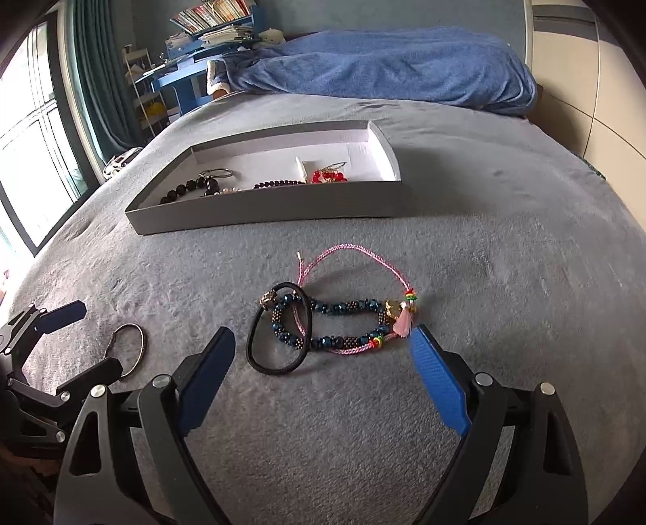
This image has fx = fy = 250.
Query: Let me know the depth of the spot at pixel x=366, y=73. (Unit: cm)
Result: 71.2 centimeters.
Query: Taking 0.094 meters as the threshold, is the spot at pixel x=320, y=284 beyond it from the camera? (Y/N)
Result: Y.
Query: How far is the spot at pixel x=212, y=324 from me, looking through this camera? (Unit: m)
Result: 0.152 meters.
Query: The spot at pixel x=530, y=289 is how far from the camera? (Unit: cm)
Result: 14.2 centimeters.
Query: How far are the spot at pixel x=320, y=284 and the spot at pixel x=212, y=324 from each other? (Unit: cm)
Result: 7.9 centimeters.
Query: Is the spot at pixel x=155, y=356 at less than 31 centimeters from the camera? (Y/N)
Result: Y.
